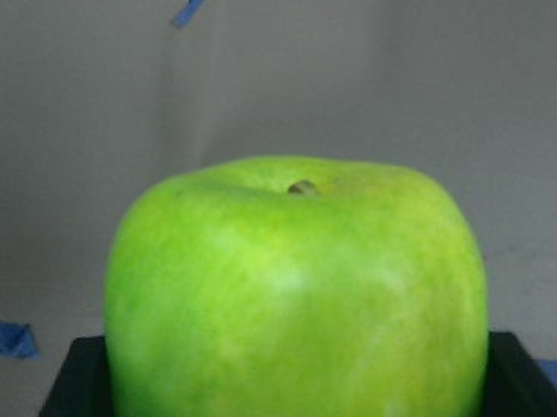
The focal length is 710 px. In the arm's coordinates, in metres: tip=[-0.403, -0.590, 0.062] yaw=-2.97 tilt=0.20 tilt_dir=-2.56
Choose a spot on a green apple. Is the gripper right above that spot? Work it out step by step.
Green apple: pixel (296, 308)
Going straight down, the gripper lands at: (290, 359)
Gap right in the image ≈ -0.006 m
Gap up in the image ≈ 0.021 m
Image right, in the arm's axes = (cos(yaw), sin(yaw)) = (cos(-2.97), sin(-2.97)) = (-0.985, -0.171)
Image up, in the arm's axes = (-sin(yaw), cos(yaw)) = (0.171, -0.985)
Move = gap right × image right + gap up × image up = -0.006 × (-0.985, -0.171) + 0.021 × (0.171, -0.985) = (0.010, -0.020) m
New position = tip + move = (-0.403, -0.590) + (0.010, -0.020) = (-0.393, -0.610) m
Distance to move = √(0.010² + (-0.020)²) = 0.022 m
Lined up (within 0.02 m)? 0.022 ≥ 0.02, so no
